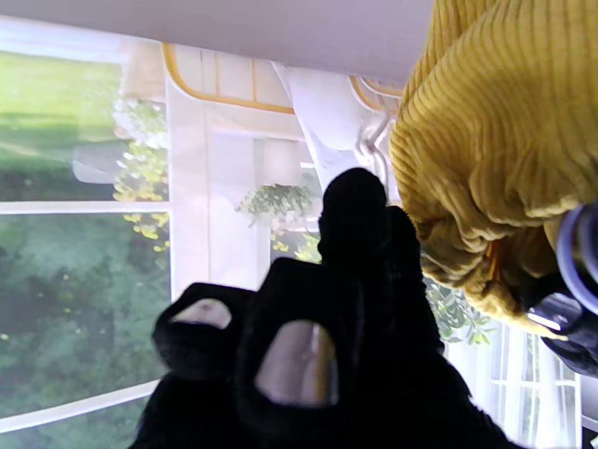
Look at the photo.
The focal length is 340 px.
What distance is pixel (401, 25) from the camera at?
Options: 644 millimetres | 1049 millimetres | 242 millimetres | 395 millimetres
395 millimetres
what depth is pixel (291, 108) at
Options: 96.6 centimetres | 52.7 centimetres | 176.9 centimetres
52.7 centimetres
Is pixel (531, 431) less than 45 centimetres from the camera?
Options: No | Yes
No
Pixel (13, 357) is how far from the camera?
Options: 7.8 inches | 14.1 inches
14.1 inches
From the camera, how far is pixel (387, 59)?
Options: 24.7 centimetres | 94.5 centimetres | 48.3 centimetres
48.3 centimetres
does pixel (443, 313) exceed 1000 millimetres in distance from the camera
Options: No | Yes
No
